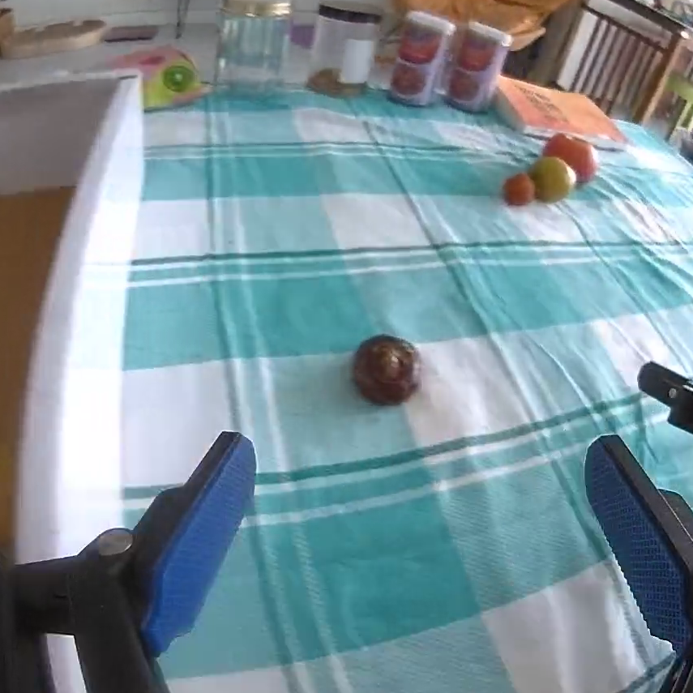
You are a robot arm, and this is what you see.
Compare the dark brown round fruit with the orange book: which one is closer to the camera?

the dark brown round fruit

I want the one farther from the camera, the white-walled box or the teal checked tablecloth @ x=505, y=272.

the teal checked tablecloth

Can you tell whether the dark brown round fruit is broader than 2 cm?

yes

